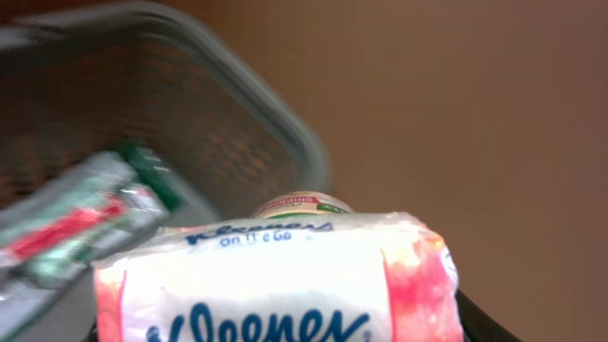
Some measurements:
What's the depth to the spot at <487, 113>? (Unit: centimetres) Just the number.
42.0
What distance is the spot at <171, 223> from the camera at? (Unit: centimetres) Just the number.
48.0
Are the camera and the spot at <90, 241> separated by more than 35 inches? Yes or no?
No.
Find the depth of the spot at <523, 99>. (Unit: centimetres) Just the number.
39.0
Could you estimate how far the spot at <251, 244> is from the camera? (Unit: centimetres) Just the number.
6.5
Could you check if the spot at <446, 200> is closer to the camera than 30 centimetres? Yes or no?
No.
